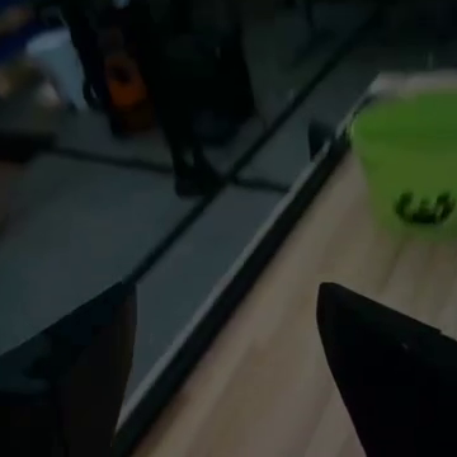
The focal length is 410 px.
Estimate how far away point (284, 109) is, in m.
2.608
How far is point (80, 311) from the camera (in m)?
0.085
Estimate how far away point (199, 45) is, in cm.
233.5
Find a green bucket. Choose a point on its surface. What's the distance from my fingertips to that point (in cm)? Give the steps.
Where the fingertips would meet: at (233, 303), depth: about 11.0 cm
Green bucket: at (428, 135), depth: about 47.6 cm
Forward = object depth - fingertip depth = 47.6 - 11.0 = 36.6 cm
Right of the fingertips: about 26.2 cm
Down from the fingertips: about -13.2 cm
Distance = sqrt(forward^2 + right^2 + down^2) = sqrt(36.6^2 + 26.2^2 + (-13.2)^2) = 46.9 cm
